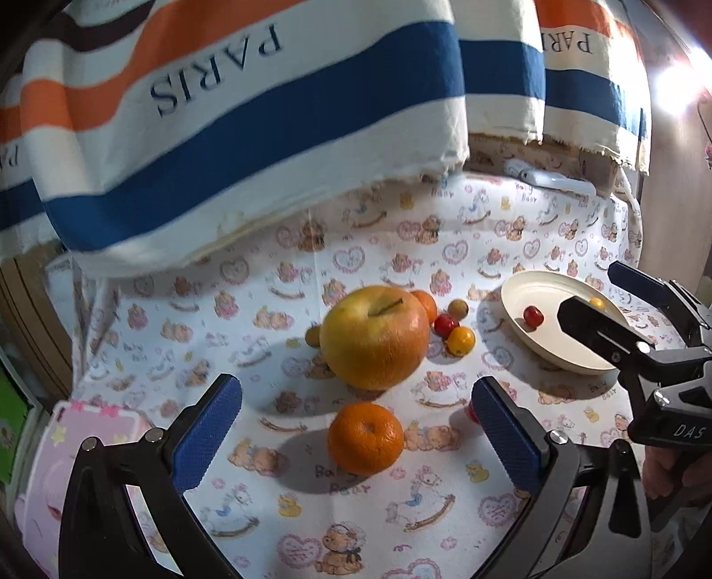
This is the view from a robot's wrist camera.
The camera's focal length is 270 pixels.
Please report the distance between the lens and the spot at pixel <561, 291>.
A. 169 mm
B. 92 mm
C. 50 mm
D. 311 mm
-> D
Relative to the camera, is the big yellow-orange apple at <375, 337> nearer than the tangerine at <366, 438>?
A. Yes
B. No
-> B
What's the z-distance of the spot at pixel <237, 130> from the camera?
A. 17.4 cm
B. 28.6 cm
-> A
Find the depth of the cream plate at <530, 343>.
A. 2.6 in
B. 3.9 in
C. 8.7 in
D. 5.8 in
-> C
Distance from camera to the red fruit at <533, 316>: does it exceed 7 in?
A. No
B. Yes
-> B
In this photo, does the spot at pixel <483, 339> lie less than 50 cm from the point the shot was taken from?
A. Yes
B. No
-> A
